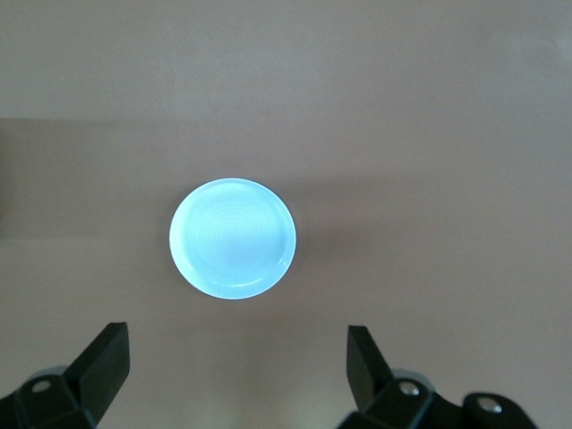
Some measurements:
**hmm, the pale blue plate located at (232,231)... left of my hand or right?
[A] left
[B] right**
[A] left

**How far ahead of the fingertips, in the direction they point, is the pale blue plate?
[A] 18.1 cm
[B] 181.0 cm
[C] 39.0 cm
[D] 84.0 cm**
[C] 39.0 cm

